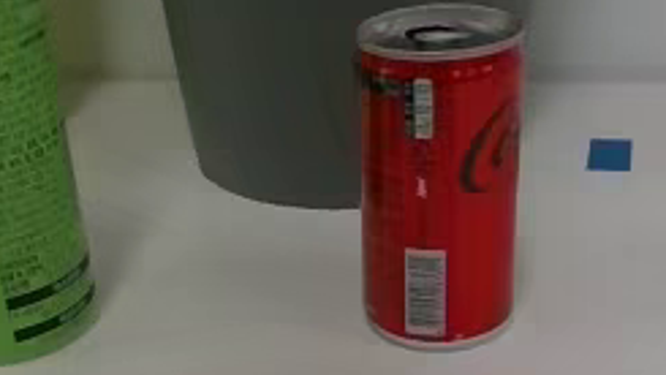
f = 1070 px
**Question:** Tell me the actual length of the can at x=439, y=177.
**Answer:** 4.4 in.

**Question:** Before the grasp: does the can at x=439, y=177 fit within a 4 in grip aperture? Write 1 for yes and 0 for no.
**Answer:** 1

